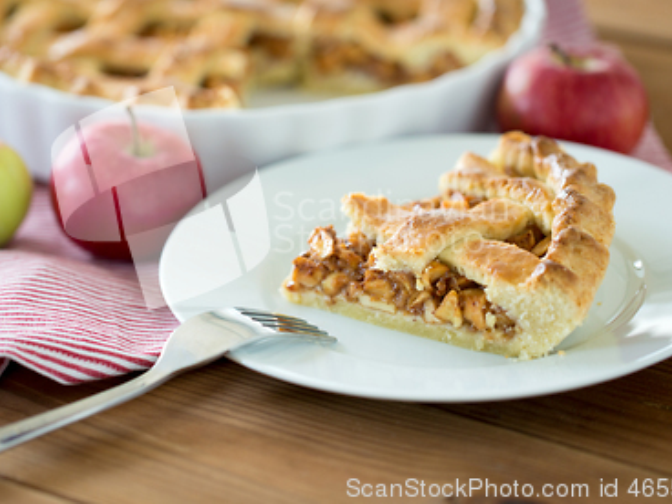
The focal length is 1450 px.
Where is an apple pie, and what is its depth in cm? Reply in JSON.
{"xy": [234, 8], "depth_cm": 72.4}
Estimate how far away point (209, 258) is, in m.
0.530
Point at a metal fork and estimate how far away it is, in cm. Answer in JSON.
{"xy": [170, 364], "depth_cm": 47.0}
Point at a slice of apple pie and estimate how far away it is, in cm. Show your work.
Location: (472, 254)
Edges: (285, 291), (610, 225)
Span in pixels = sqrt((610 - 285)^2 + (291 - 225)^2) = 332 px
Physical span: about 11.6 cm
Depth = focal length * physical span / span in pixels = 1450 * 11.6 / 332 = 50.7 cm
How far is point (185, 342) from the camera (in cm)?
47.8
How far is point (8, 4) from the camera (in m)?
0.740
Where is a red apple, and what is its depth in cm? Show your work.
Location: (576, 97)
Edges: (503, 86), (647, 108)
Span in pixels = sqrt((647 - 503)^2 + (108 - 86)^2) = 146 px
Physical span: about 6.2 cm
Depth = focal length * physical span / span in pixels = 1450 * 6.2 / 146 = 61.6 cm
